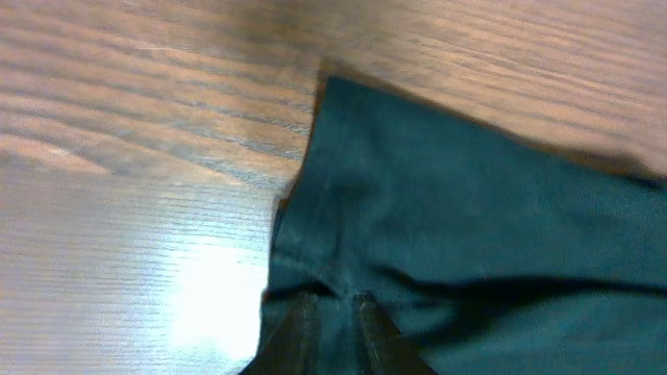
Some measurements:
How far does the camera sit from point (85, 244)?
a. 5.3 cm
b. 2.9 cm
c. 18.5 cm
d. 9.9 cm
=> c.
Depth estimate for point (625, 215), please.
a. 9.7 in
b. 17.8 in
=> a.
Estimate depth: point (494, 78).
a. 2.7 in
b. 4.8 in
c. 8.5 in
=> c.
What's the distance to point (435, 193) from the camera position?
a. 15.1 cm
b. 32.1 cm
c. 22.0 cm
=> c.
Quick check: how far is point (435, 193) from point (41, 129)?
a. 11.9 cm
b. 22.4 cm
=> b.
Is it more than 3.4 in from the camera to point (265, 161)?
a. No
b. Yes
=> b.
